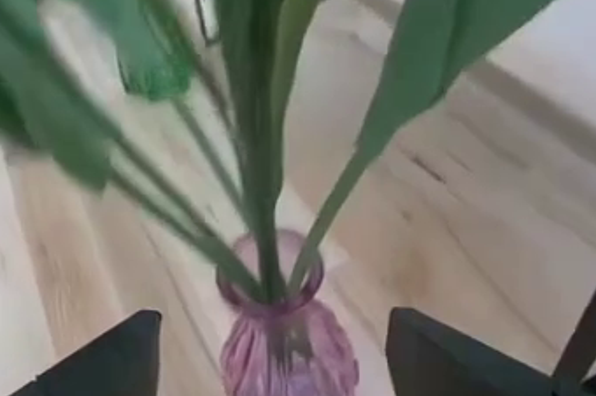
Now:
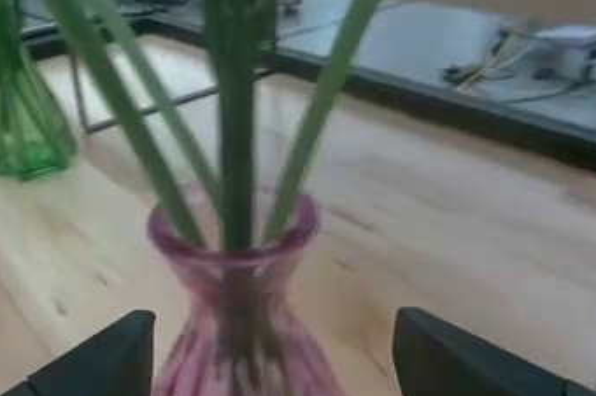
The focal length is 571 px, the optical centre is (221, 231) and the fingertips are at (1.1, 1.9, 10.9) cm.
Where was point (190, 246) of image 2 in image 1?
[240, 298]
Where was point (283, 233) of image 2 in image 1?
[300, 288]
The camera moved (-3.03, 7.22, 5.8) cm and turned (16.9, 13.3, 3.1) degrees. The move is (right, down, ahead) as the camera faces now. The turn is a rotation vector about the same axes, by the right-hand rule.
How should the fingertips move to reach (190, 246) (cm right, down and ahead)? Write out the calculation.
Match in image 1: (240, 298)
Lens distortion: small
Without the rotation = (240, 298) rotated by (-16.9, -13.3, -3.1) degrees = (110, 487)
Shift in y = 487 − 246 = 241 px
Pixels from centre = 487 − 231 = 256 px
Depth = (focal length × move down − pixels from centre × move ahead) / shift = (571 × 7.22 − 256 × 5.8) / 241 = (4122.62 − 1484.8) / 241 = 2637.82 / 241 = 10.9 cm
Right of the camera = (x − centre x) × depth / focal length = (190 − 221) × 10.9 / 571 = -0.6 cm
Down from the camera = (y − centre y) × depth / focal length = (246 − 231) × 10.9 / 571 = 0.3 cm
Offset = (right, down, depth) − fingertips = (-0.6, 0.3, 10.9) − (1.1, 1.9, 10.9) = (-1.7, -1.6, 0.0) cm
Between the fingers? maybe
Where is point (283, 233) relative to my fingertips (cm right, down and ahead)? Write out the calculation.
Match in image 1: (300, 288)
Lens distortion: small
Without the rotation = (300, 288) rotated by (-16.9, -13.3, -3.1) degrees = (175, 467)
Shift in y = 467 − 233 = 234 px
Pixels from centre = 467 − 231 = 236 px
Depth = (focal length × move down − pixels from centre × move ahead) / shift = (571 × 7.22 − 236 × 5.8) / 234 = (4122.62 − 1368.8) / 234 = 2753.82 / 234 = 11.8 cm
Right of the camera = (x − centre x) × depth / focal length = (283 − 221) × 11.8 / 571 = 1.3 cm
Down from the camera = (y − centre y) × depth / focal length = (233 − 231) × 11.8 / 571 = 0.0 cm
Offset = (right, down, depth) − fingertips = (1.3, 0.0, 11.8) − (1.1, 1.9, 10.9) = (0.2, -1.9, 0.9) cm
Between the fingers? maybe
